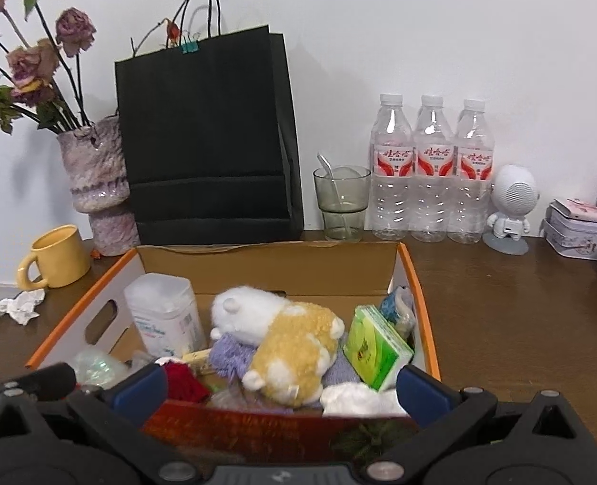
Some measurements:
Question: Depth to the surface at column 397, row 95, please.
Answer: I'd say 470 mm.

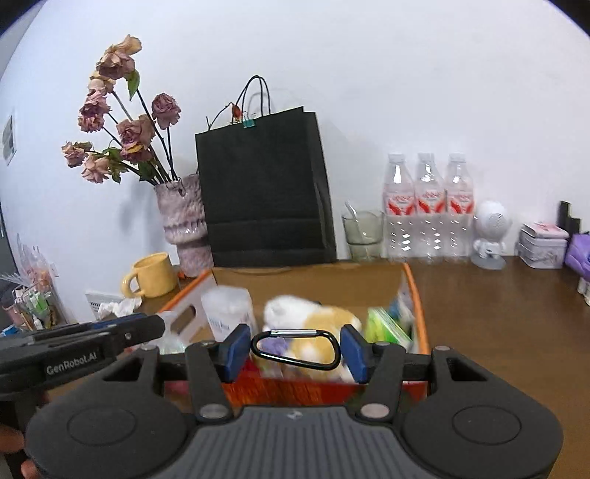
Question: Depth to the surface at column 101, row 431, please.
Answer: I'd say 39 mm.

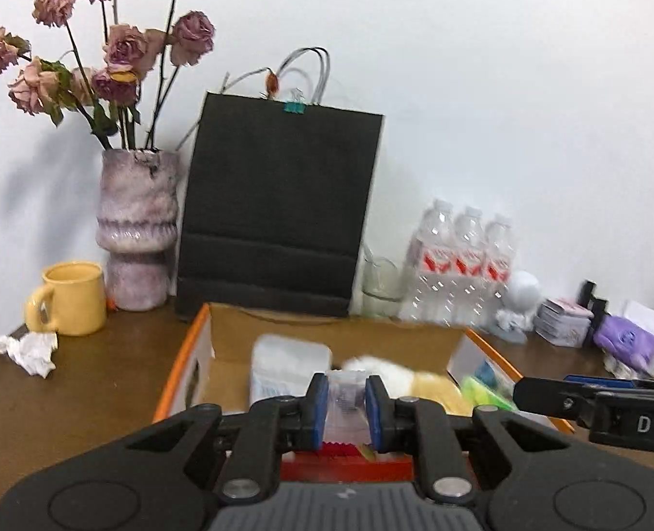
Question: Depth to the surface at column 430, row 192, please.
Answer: I'd say 612 mm.

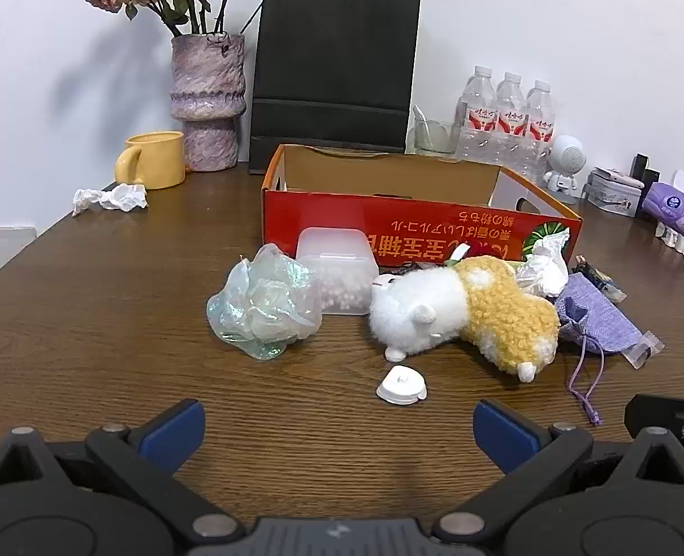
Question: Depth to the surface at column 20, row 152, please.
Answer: I'd say 745 mm.

